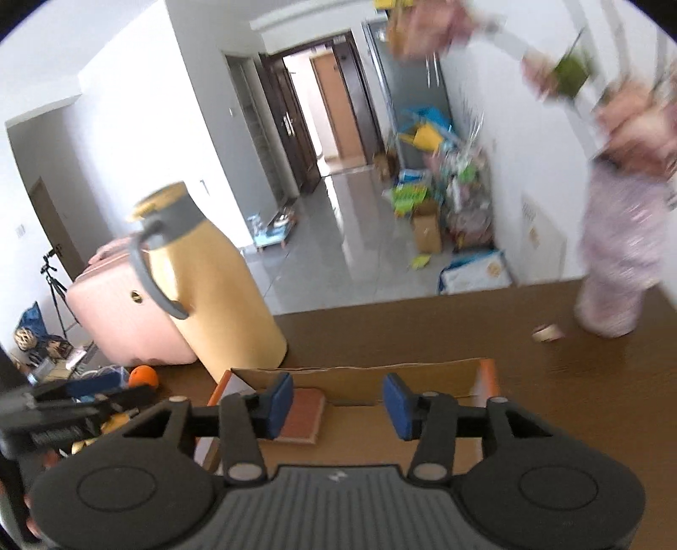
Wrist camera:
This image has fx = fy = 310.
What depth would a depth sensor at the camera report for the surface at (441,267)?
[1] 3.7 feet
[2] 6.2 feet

2

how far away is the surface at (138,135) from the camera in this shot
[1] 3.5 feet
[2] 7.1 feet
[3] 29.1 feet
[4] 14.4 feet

2

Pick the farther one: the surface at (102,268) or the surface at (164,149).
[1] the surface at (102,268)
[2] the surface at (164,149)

2

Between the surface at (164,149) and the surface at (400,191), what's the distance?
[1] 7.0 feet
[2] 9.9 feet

1

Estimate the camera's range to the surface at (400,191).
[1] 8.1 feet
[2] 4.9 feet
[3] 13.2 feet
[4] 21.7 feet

1

